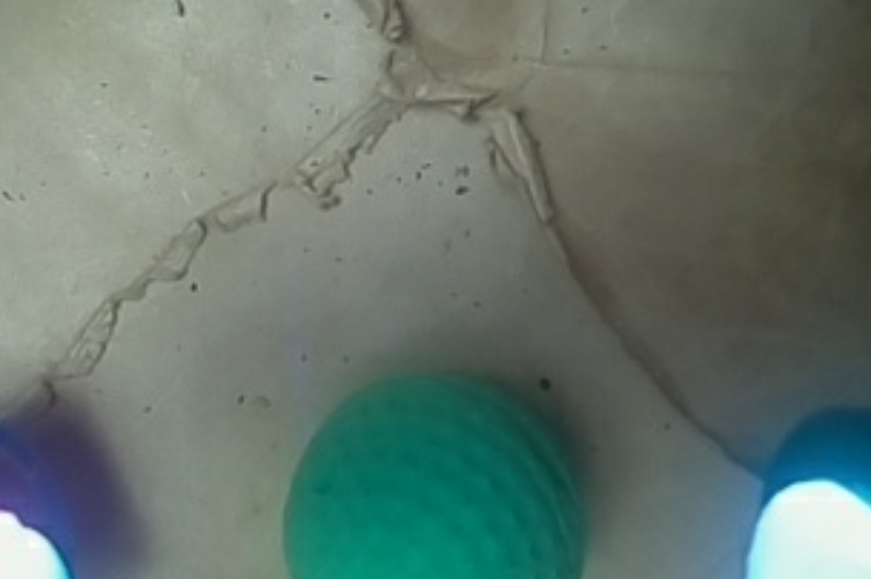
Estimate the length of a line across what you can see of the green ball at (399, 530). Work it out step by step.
Physical size: about 3.9 cm
Opposite edges: (285, 530), (585, 530)
Size in the image = 585 - 285 = 300 px
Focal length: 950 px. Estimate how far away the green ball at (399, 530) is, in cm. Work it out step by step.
Distance = focal length * physical size / size in the image = 950 * 3.9 / 300 = 12.3 cm
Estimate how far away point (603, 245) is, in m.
0.144
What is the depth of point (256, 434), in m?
0.150
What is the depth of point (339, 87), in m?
0.148
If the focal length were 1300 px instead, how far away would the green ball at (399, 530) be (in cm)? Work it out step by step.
Distance = focal length * physical size / size in the image = 1300 * 3.9 / 300 = 16.9 cm
